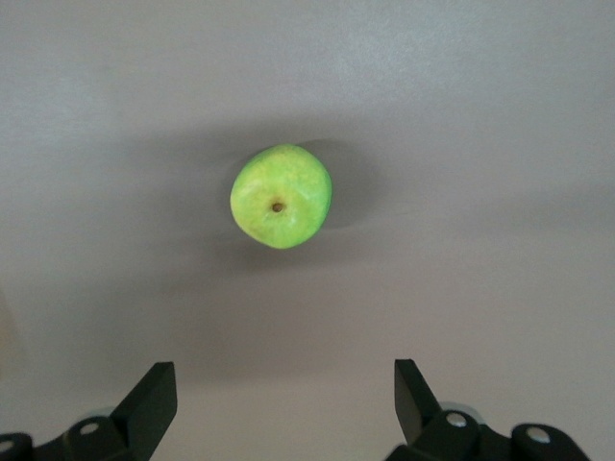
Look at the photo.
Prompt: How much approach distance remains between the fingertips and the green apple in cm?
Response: ~12 cm

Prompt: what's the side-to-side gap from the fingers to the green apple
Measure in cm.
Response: left by 1 cm

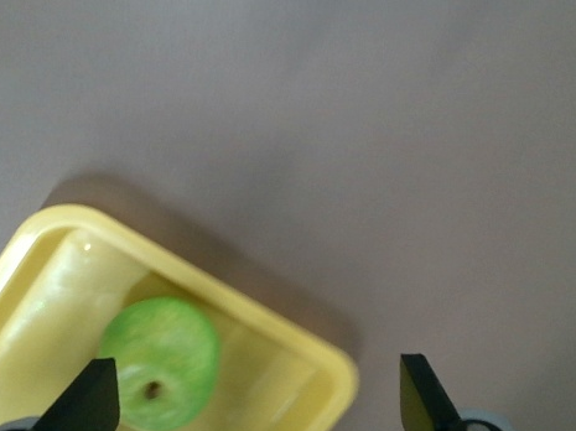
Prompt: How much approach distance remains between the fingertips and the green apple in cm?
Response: ~12 cm

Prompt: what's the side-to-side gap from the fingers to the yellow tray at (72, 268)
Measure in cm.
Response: left by 14 cm

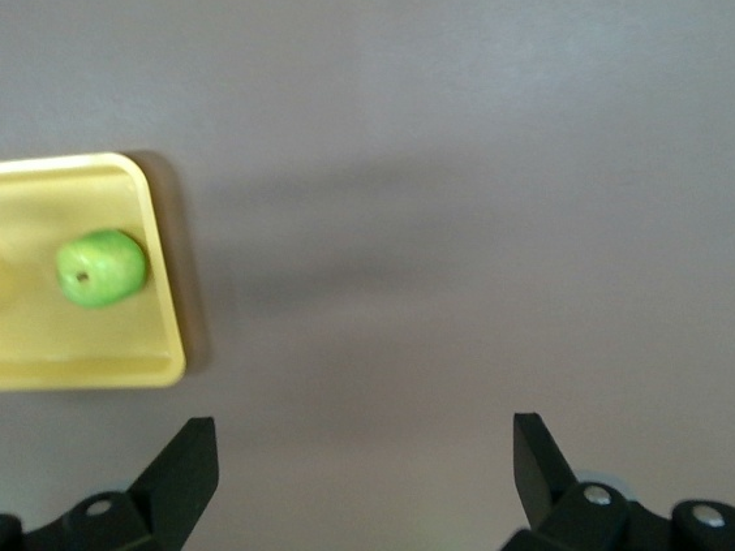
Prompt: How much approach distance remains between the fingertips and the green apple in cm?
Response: ~33 cm

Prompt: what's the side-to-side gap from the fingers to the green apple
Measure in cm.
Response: left by 28 cm

